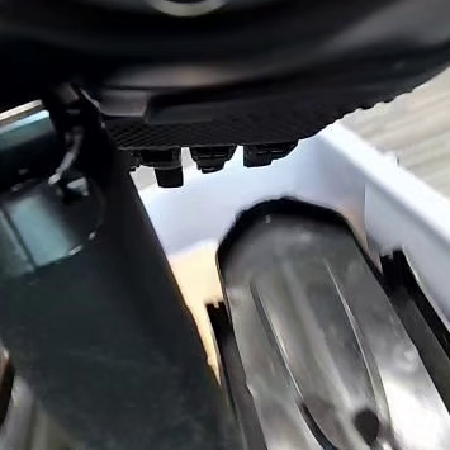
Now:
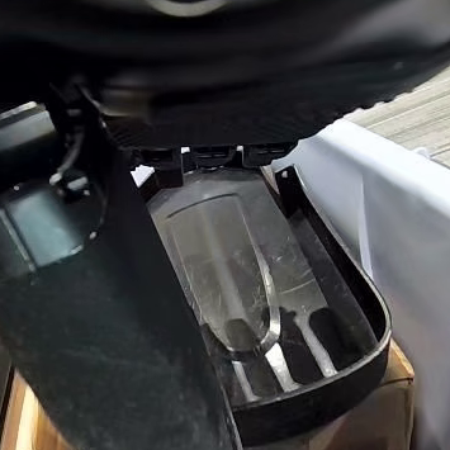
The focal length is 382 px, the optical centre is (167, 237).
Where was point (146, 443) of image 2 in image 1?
on the gripper
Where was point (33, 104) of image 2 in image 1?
on the gripper
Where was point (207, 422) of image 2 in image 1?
on the gripper
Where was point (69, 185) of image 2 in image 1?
on the gripper
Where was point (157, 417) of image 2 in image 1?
on the gripper
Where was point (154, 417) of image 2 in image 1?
on the gripper
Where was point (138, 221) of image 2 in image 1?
on the gripper
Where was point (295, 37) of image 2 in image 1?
on the gripper
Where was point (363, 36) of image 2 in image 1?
on the gripper
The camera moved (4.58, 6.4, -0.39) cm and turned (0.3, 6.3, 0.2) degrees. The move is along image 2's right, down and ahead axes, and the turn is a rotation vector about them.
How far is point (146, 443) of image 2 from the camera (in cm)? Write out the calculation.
Match in image 1: it moves with the camera, so can't triangulate
Depth ≈ 7.7 cm
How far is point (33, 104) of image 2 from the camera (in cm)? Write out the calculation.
Match in image 1: it moves with the camera, so can't triangulate
Depth ≈ 5.9 cm
